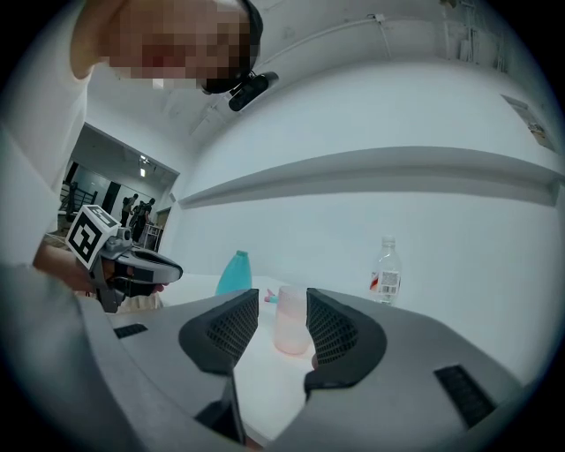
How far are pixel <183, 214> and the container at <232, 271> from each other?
Somewhere around 2956mm.
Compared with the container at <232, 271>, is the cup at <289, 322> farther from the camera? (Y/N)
N
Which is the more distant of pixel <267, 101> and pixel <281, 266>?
Farther: pixel <267, 101>
